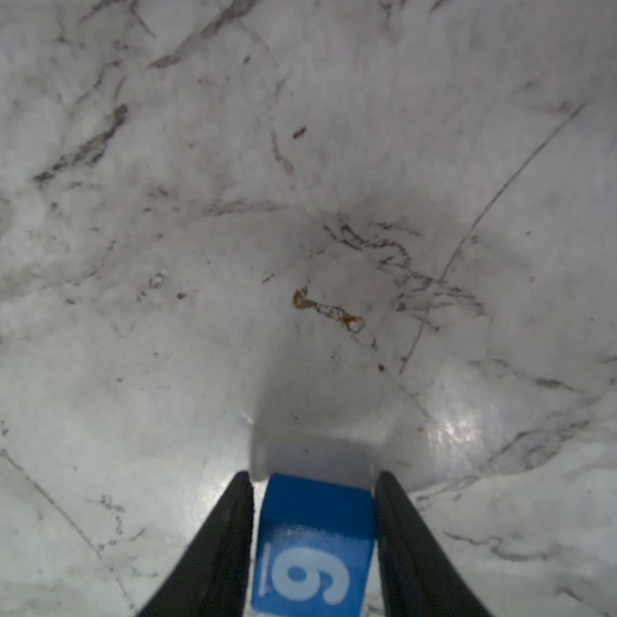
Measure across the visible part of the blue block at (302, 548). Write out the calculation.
Actual size ≈ 2.8 cm
Opposite edges: (258, 541), (370, 560)
Size in the image = √((370 - 258)² + (560 - 541)²) = 114 px
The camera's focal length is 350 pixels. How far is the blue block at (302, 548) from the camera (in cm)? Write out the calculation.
Distance from the camera = focal length × actual size / size in the image = 350 × 2.8 / 114 = 8.6 cm
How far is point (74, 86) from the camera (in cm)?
8.0
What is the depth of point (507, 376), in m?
0.087
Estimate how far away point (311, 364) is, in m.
0.091
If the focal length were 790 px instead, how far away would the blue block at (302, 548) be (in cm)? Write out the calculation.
Distance from the camera = focal length × actual size / size in the image = 790 × 2.8 / 114 = 19.4 cm
